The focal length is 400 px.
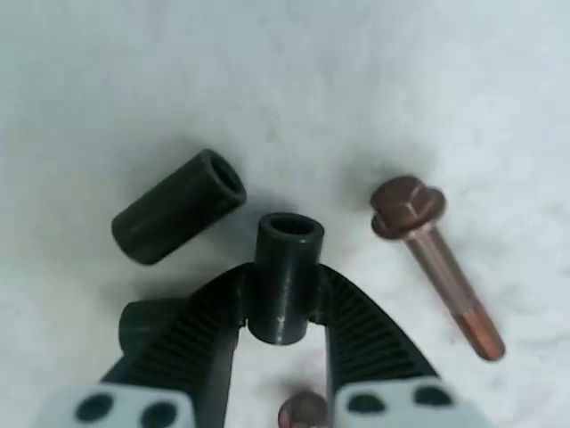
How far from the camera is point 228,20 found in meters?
0.11

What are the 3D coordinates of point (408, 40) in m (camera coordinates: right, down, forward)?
(0.031, -0.047, 0.110)

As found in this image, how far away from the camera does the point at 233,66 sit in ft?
0.38

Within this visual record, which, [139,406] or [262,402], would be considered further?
[262,402]

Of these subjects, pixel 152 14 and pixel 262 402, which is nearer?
pixel 152 14

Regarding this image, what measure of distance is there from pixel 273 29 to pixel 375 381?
0.302 ft

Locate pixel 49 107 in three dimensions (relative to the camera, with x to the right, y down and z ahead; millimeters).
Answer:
(-73, -32, 121)

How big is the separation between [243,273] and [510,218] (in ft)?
0.29

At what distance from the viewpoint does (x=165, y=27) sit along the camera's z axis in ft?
0.36

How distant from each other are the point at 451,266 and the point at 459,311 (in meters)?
0.02

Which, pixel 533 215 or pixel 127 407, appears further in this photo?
pixel 533 215

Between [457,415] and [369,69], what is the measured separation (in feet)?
0.29

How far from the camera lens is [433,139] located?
120 mm

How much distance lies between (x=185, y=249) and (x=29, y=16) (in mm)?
81

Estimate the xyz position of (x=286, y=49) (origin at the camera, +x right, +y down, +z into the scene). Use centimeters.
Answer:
(-0.2, -4.6, 11.2)

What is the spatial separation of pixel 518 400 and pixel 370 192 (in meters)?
0.11

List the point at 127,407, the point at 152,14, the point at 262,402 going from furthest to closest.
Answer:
1. the point at 262,402
2. the point at 152,14
3. the point at 127,407

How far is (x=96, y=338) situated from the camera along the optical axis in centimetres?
15.8

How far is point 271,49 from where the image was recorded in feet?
0.37

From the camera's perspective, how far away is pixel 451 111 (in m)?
0.12

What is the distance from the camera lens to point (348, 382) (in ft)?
0.27

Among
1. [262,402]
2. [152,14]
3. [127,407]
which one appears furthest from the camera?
[262,402]

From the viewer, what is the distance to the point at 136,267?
0.14 m
